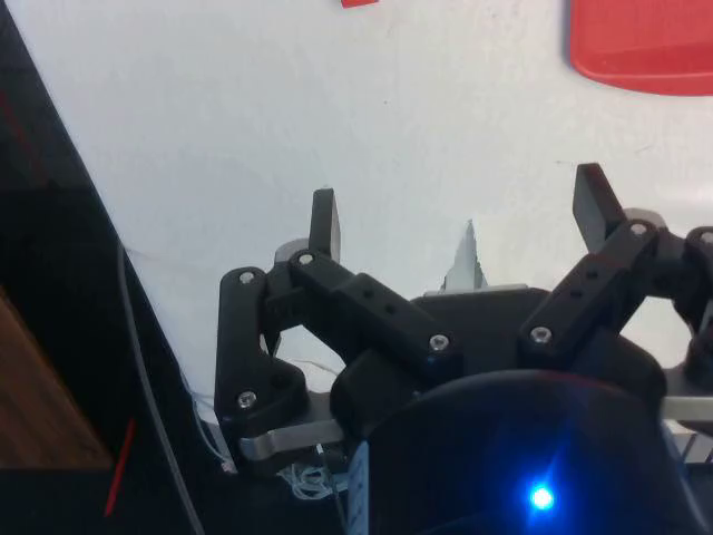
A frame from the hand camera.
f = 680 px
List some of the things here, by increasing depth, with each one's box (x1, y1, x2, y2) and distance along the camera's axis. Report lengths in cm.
1. small red object: [570, 0, 713, 96]; 55.0 cm
2. small red object: [104, 418, 136, 517]; 136.3 cm

